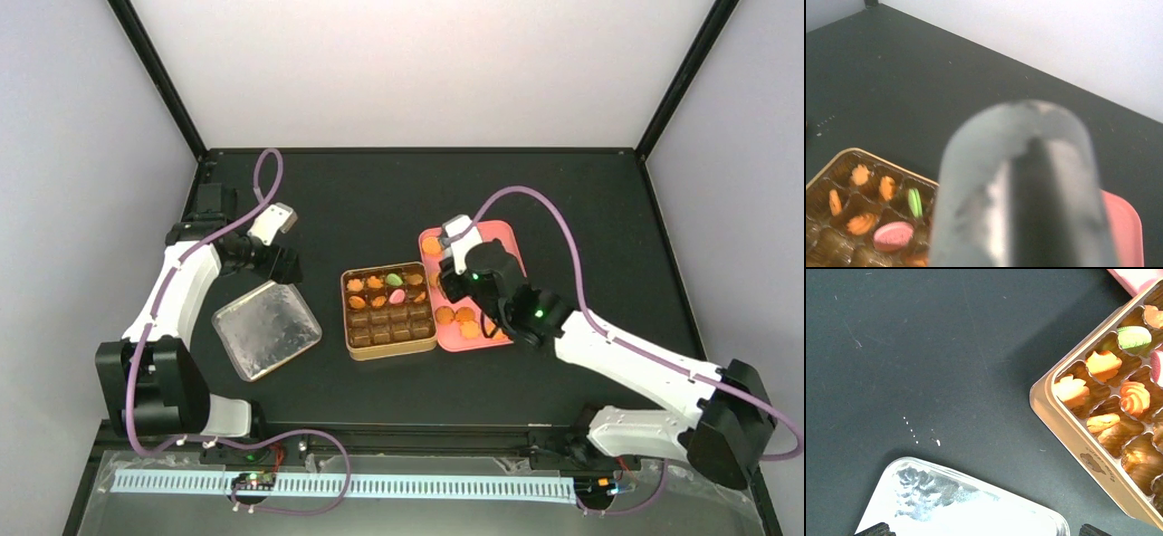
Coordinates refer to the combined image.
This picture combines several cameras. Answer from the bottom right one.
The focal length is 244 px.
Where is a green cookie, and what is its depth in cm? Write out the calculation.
Pixel: (1134, 338)
Edges: (1117, 338), (1151, 336)
Span in the image = √((1151 − 1117)² + (338 − 336)²) = 34 px
Physical span ≈ 3.2 cm
Distance from the camera = focal length × physical span / span in the image = 244 × 3.2 / 34 = 23.0 cm
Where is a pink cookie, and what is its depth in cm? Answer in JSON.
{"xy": [1160, 368], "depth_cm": 22.6}
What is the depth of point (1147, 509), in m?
0.20
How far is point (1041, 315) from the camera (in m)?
0.27
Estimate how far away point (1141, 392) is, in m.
0.23
